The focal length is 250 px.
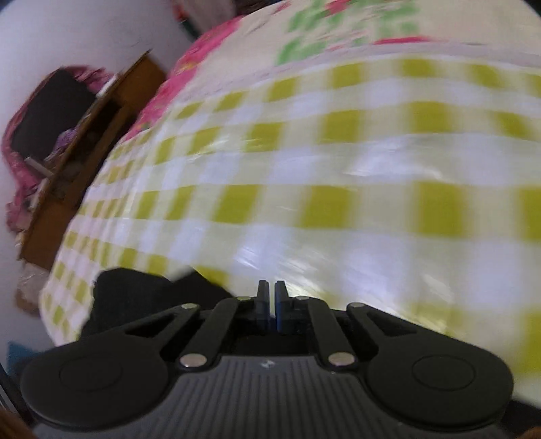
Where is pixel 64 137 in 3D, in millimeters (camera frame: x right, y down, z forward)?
(-1159, -520, 1010)

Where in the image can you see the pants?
(135, 297)

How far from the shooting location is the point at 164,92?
2.567ft

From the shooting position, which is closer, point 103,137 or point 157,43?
point 103,137

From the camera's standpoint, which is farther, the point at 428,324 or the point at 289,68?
the point at 289,68

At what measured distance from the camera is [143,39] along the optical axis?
140.4 centimetres

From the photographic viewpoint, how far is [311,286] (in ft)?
0.68

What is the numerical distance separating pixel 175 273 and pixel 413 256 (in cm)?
26.1

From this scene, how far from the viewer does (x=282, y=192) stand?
270 mm

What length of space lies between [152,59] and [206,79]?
3.175ft

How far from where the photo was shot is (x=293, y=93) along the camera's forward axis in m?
0.35

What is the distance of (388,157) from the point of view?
0.732 feet

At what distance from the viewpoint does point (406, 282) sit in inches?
6.66

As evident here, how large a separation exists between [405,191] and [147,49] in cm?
218.5

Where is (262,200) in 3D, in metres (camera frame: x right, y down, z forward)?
(-0.005, -0.031, 0.277)

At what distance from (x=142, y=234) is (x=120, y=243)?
82mm

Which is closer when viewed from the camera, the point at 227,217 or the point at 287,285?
the point at 287,285

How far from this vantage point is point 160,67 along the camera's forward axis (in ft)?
3.81
